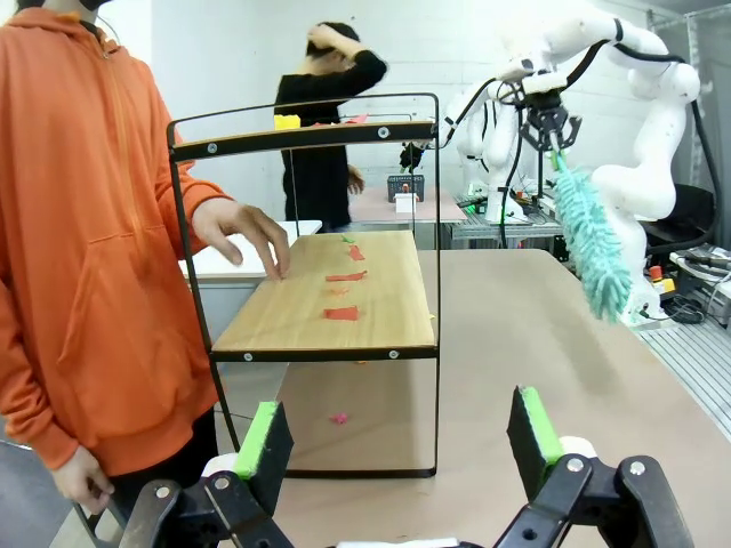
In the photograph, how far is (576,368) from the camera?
0.55 m

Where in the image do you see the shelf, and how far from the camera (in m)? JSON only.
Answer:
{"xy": [330, 306], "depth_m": 0.422}

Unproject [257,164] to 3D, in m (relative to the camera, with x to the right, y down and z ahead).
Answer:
(-0.974, -1.084, 3.236)

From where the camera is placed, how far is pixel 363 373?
0.59m

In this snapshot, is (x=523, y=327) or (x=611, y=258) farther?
(x=523, y=327)

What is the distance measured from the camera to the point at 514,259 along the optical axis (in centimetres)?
103.1

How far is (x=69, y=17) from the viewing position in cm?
30.8

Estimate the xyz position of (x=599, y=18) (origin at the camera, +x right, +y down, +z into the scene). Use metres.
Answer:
(0.408, -0.500, 0.549)

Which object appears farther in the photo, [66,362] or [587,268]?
[587,268]

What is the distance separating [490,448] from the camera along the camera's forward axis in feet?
1.40

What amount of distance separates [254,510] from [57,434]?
426 mm

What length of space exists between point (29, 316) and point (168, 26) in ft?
6.49

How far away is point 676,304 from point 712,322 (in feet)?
0.42

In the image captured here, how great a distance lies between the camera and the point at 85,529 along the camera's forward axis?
41.12 inches

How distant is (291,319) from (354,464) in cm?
17.4

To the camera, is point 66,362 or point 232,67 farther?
point 232,67

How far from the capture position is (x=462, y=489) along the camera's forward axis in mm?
378

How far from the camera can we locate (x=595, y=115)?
3.21 metres
